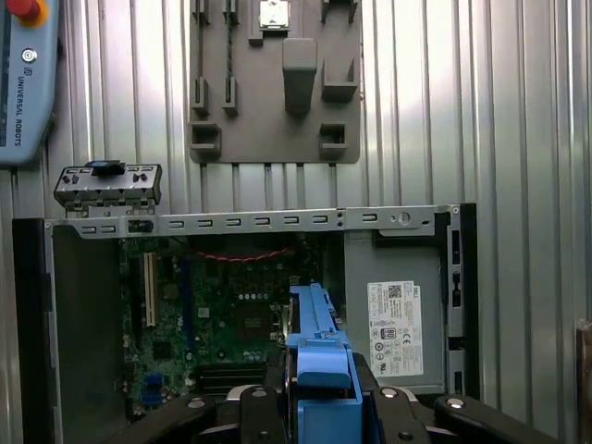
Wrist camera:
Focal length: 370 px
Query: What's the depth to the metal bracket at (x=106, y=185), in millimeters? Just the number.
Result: 319
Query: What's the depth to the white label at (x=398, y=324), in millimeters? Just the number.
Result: 296
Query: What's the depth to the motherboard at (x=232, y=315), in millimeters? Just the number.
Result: 439
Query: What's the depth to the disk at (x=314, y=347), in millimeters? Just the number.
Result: 135
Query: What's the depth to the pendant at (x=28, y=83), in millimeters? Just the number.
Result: 417
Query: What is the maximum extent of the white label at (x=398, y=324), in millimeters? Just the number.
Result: 77
